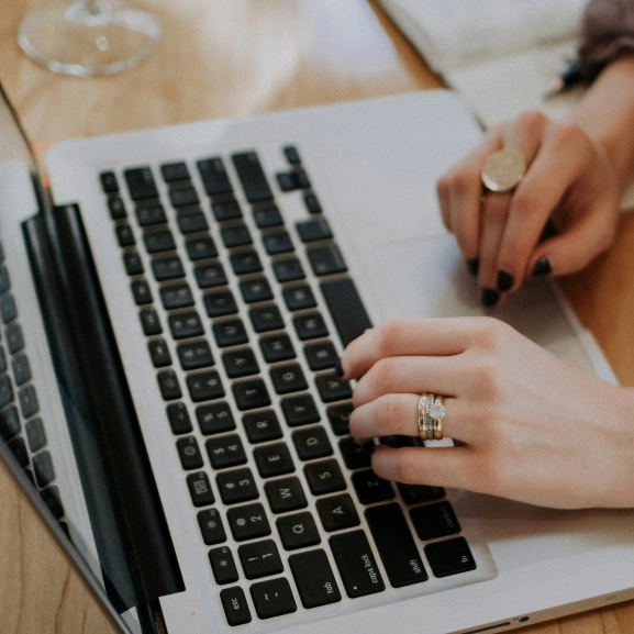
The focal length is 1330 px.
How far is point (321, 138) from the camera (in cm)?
74.1
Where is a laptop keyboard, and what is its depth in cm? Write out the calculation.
Pixel: (268, 389)
Endpoints: (179, 162), (351, 597)
Span in pixels = √((351 - 179)² + (597 - 162)²) = 468 px
Physical span ≈ 21.9 cm
Distance from the camera = focal length × physical span / span in pixels = 1330 × 21.9 / 468 = 62.2 cm
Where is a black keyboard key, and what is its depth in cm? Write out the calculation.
Pixel: (396, 545)
Endpoints: (379, 507), (412, 582)
Span in pixels = √((412 - 379)² + (582 - 507)²) = 82 px
Physical span ≈ 3.6 cm
Distance from the camera = focal length × physical span / span in pixels = 1330 × 3.6 / 82 = 58.4 cm
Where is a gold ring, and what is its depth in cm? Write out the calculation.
Pixel: (502, 170)
Endpoints: (484, 185), (522, 156)
Span in pixels = √((522 - 484)² + (185 - 156)²) = 48 px
Physical span ≈ 2.4 cm
Distance from the camera = focal length × physical span / span in pixels = 1330 × 2.4 / 48 = 66.5 cm
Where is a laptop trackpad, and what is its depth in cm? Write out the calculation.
Pixel: (456, 293)
Endpoints: (373, 258), (592, 366)
Span in pixels = √((592 - 373)² + (366 - 258)²) = 244 px
Physical span ≈ 12.6 cm
Distance from the camera = focal length × physical span / span in pixels = 1330 × 12.6 / 244 = 68.7 cm
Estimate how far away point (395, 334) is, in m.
0.62
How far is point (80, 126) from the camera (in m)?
0.74
